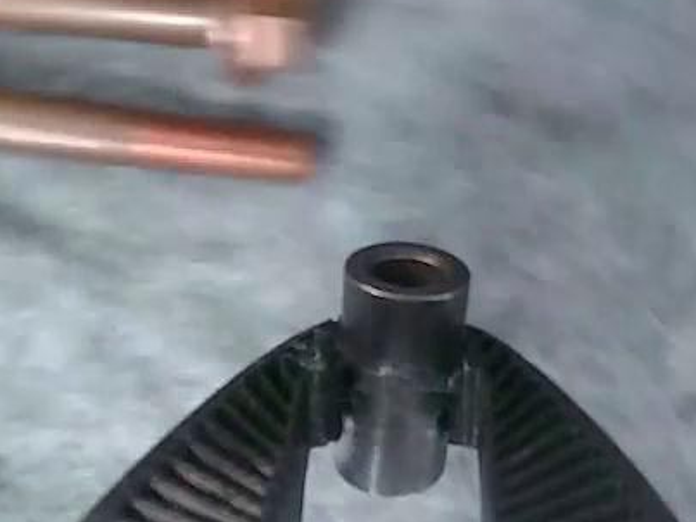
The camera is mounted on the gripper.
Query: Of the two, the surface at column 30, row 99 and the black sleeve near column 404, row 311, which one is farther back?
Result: The surface at column 30, row 99
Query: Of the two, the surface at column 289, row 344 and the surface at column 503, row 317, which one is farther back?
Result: The surface at column 503, row 317
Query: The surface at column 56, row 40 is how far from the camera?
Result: 130 mm
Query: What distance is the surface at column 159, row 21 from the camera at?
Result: 117 mm
